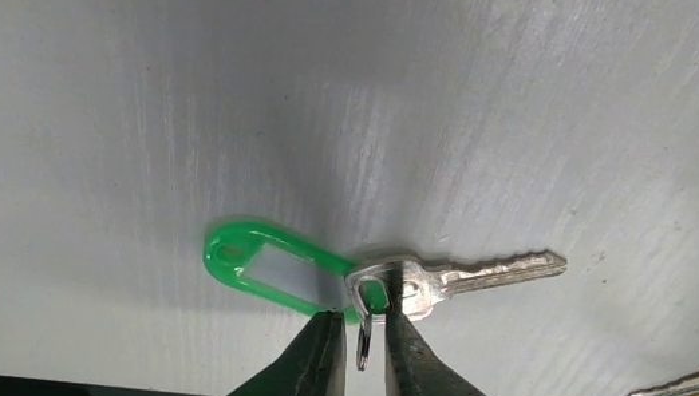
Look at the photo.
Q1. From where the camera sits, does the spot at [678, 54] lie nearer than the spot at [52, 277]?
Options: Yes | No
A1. Yes

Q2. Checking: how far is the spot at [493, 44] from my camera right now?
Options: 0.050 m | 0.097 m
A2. 0.097 m

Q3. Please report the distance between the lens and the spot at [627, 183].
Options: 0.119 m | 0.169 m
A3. 0.119 m

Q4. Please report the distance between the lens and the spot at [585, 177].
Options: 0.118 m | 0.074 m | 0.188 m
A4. 0.118 m

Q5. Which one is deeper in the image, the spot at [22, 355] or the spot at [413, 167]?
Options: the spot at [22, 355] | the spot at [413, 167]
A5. the spot at [22, 355]

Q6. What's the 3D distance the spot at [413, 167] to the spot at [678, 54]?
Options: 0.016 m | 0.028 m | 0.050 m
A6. 0.050 m

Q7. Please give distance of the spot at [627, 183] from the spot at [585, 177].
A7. 0.009 m

